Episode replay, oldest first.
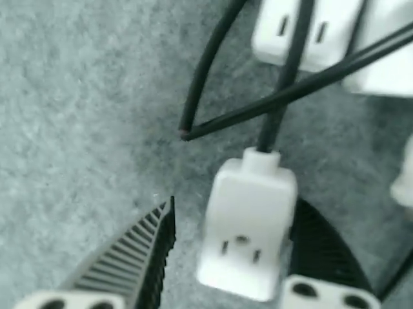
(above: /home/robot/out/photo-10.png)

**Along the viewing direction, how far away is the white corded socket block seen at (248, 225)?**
112 millimeters

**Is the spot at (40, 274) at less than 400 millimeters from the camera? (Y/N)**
Y

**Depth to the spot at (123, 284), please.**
80 millimeters

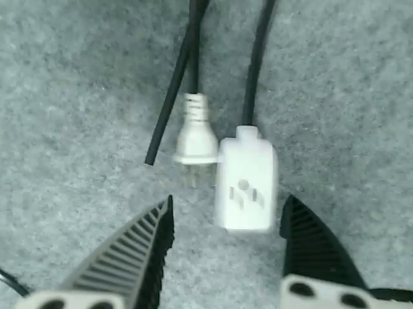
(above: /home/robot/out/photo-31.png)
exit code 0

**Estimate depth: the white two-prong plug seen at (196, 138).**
152 millimeters

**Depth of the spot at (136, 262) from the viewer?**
88 millimeters

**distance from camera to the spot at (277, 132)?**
163 millimeters

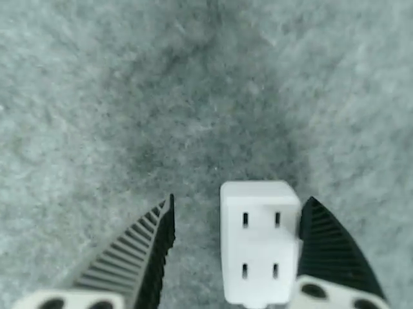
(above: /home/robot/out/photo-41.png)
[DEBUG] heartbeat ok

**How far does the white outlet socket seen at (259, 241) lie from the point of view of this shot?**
107 millimeters

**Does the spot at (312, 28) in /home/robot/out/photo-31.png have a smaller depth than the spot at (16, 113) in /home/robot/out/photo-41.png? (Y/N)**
N

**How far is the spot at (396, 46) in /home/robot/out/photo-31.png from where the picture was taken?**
142 millimeters

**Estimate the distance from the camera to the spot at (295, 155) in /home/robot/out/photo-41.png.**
115 millimeters

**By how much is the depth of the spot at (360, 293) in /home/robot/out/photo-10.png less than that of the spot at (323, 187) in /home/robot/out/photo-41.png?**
47 millimeters

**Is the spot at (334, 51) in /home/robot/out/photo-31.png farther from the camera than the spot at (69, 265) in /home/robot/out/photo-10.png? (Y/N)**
N

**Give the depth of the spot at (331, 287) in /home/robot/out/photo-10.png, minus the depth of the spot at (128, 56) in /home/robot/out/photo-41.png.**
-30 millimeters

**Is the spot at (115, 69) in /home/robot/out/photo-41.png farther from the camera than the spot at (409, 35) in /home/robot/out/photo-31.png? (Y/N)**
N

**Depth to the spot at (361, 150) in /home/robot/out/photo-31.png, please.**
173 millimeters

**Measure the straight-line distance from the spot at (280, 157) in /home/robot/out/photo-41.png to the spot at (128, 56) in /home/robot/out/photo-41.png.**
68 millimeters

